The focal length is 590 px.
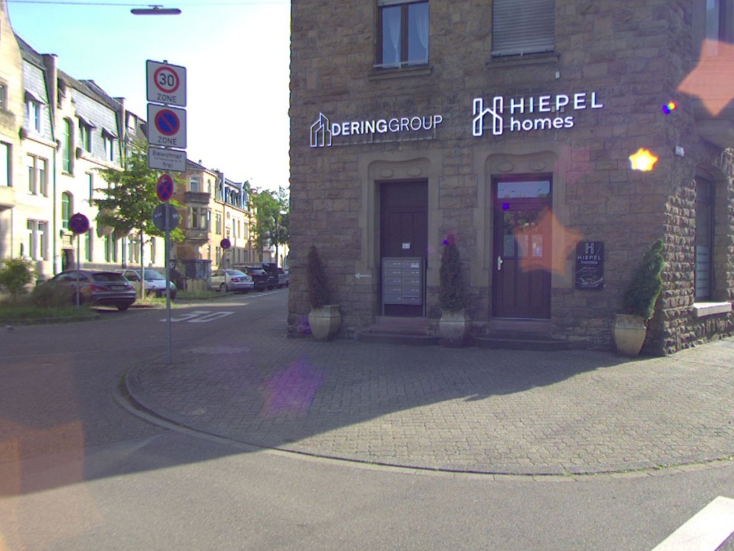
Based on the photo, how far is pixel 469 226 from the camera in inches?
424

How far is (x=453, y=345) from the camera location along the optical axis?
1037 cm

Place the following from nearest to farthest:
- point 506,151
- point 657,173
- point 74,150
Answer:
point 657,173 < point 506,151 < point 74,150

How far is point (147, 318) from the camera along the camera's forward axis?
1791 cm

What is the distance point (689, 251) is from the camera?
10.4 metres

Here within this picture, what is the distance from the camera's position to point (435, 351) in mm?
9780

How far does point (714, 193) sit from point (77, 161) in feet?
123

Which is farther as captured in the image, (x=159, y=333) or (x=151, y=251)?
(x=151, y=251)

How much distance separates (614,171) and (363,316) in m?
5.18

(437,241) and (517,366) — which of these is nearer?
(517,366)

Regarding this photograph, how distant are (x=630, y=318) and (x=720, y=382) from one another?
197 cm

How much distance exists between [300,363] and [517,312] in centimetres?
450

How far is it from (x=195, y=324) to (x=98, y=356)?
6032mm

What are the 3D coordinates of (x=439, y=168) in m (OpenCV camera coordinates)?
(1.35, -1.92, 10.92)

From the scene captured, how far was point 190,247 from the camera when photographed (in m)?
62.4

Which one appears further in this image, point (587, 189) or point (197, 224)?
point (197, 224)

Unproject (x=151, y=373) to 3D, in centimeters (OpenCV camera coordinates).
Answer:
(-297, 130, 812)

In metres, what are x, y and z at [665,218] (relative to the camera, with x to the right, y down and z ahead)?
(4.96, -0.92, 9.67)

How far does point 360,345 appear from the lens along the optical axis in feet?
34.4

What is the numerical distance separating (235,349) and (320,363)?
2.25m

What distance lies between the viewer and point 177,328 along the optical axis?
51.0ft

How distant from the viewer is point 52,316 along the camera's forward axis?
16.6 m

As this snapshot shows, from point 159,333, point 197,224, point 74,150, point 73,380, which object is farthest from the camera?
point 197,224
